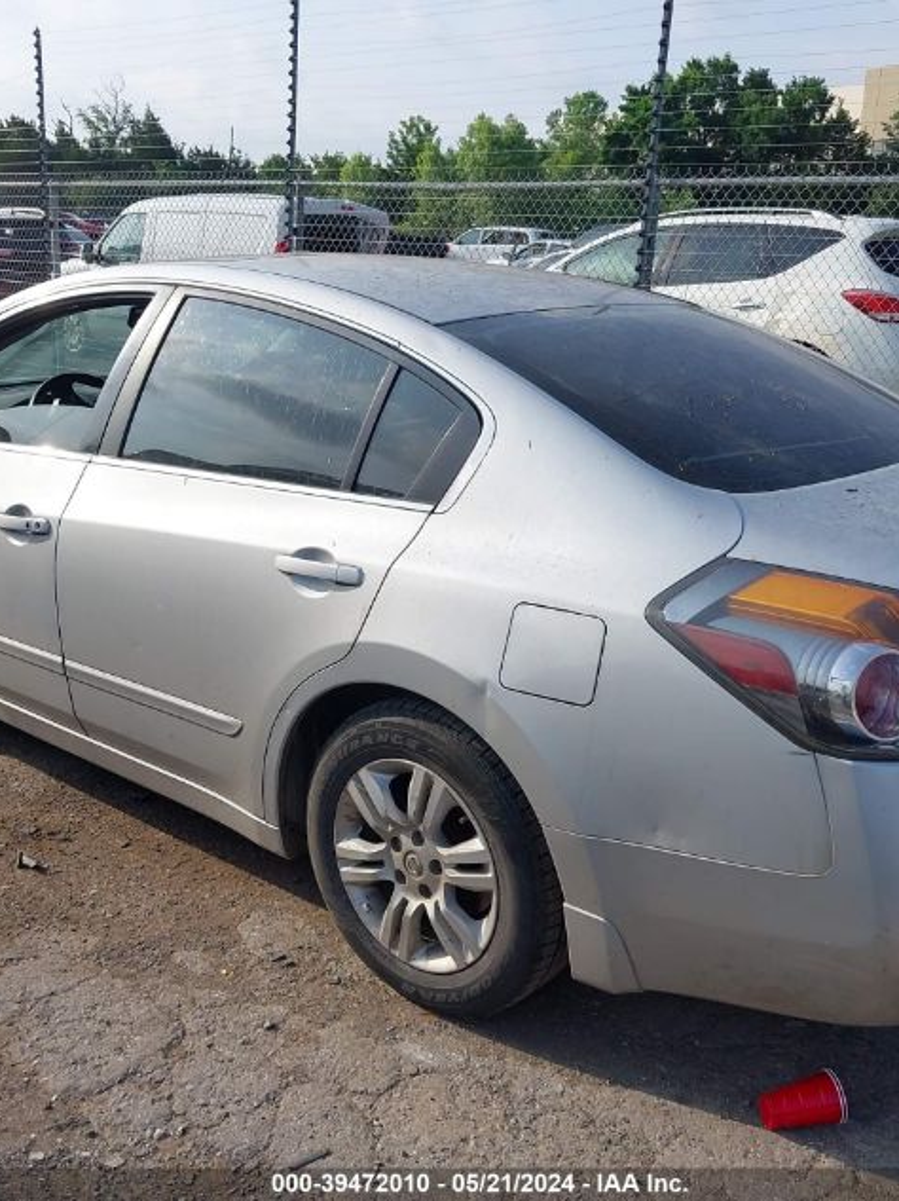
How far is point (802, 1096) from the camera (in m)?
2.529
